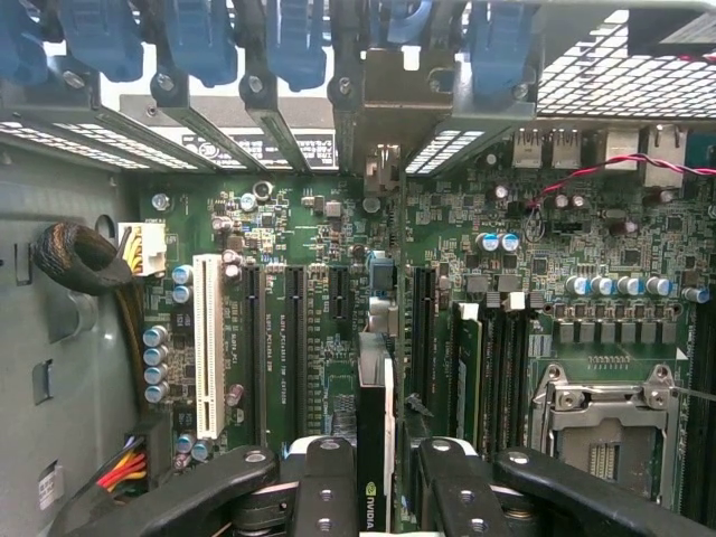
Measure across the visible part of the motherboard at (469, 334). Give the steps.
True size: about 27.0 cm
Endpoints: (149, 358), (695, 318)
Size in pixels = sqrt((695 - 149)^2 + (358 - 318)^2) = 547 px
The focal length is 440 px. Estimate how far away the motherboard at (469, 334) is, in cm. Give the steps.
Depth = focal length * true size / size in pixels = 440 * 27.0 / 547 = 21.7 cm
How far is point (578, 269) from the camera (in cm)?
21.6
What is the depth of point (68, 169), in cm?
16.6
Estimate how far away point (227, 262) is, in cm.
20.4
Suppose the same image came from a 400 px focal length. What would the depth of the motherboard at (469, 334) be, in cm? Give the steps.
Depth = focal length * true size / size in pixels = 400 * 27.0 / 547 = 19.7 cm
